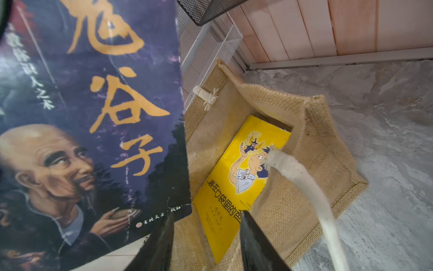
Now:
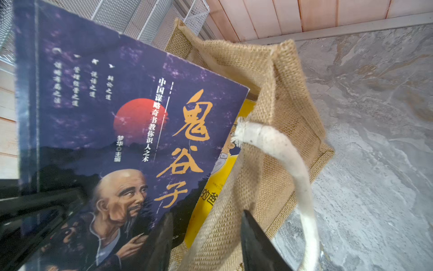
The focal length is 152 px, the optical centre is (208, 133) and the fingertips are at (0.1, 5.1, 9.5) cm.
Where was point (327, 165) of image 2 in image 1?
[359, 197]
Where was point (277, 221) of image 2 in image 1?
[302, 246]
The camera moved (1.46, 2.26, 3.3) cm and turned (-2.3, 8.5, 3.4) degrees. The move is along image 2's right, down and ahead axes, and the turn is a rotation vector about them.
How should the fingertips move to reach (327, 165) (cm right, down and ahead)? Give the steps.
Match in image 1: (359, 197)
Lens distortion: small, but non-square pixels can throw off triangulation
Depth by eye ≈ 24.6 cm
Right of the camera ≈ 19.4 cm
Down from the camera ≈ 4.8 cm
From the fingertips = (right, down, depth) − fingertips = (19.4, 4.8, 24.6) − (0.1, 5.1, 9.5) = (19.3, -0.3, 15.1) cm
Between the fingers? no
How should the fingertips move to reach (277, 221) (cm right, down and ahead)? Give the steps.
Match in image 1: (302, 246)
Lens distortion: small
With the camera's turn undone = (302, 246) rotated by (2.3, -8.5, -3.4) degrees = (277, 224)
Parallax in y = 224 − 221 = 3 px, too small to triangulate
Depth by eye ≈ 25.0 cm
Right of the camera ≈ 11.5 cm
Down from the camera ≈ 13.5 cm
From the fingertips = (right, down, depth) − fingertips = (11.5, 13.5, 25.0) − (0.1, 5.1, 9.5) = (11.4, 8.4, 15.5) cm
Between the fingers? no
